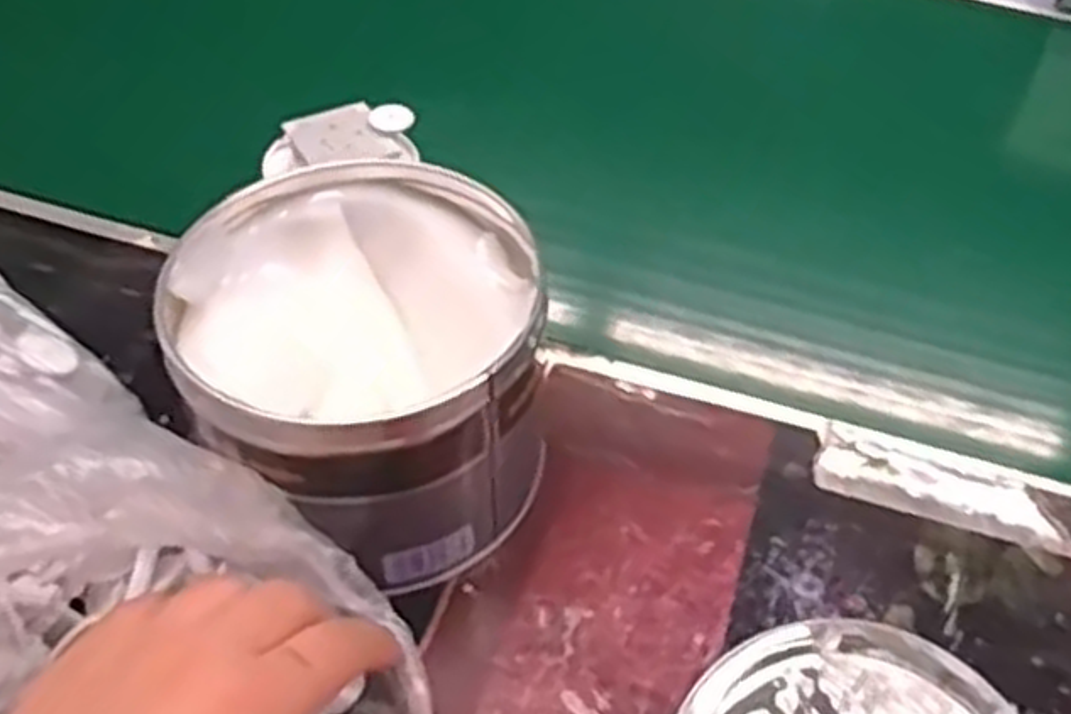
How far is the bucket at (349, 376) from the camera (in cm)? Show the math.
Edges: (388, 159), (388, 596)
Physical size ≈ 16.1 cm
Size in the image = 596 − 159 = 437 px
Focal length ≈ 1140 px
Depth = focal length × physical size / size in the image = 1140 × 16.1 / 437 = 42.0 cm
